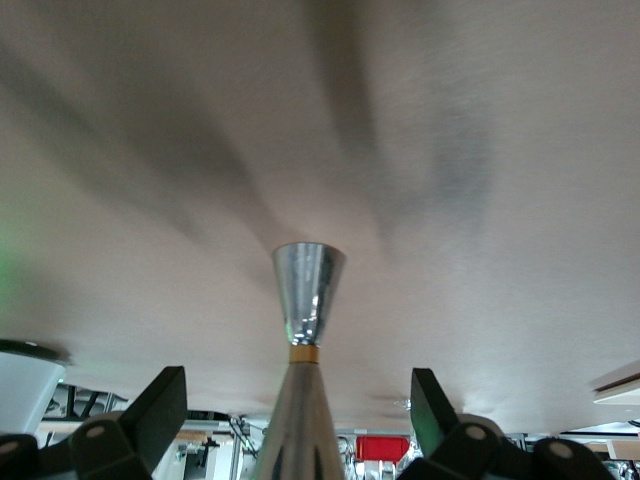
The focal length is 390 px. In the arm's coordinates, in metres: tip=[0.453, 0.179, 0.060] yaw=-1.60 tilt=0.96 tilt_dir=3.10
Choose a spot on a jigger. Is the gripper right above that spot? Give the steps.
Jigger: at (298, 450)
Going straight down, the gripper lands at: (298, 390)
Offset right in the picture ≈ 0.001 m
Offset up in the picture ≈ 0.000 m
Picture right, in the arm's axes = (cos(yaw), sin(yaw)) = (cos(-1.60), sin(-1.60)) = (-0.029, -1.000)
Picture up, in the arm's axes = (-sin(yaw), cos(yaw)) = (1.000, -0.029)
Move = offset right × picture right + offset up × picture up = 0.001 × (-0.029, -1.000) + 0.000 × (1.000, -0.029) = (0.000, -0.001) m
Target = tip + move = (0.453, 0.179) + (0.000, -0.001) = (0.453, 0.178) m
Length of the move = √(0.000² + (-0.001)²) = 0.001 m
Lined up (within 0.02 m)? 0.001 < 0.02, so yes
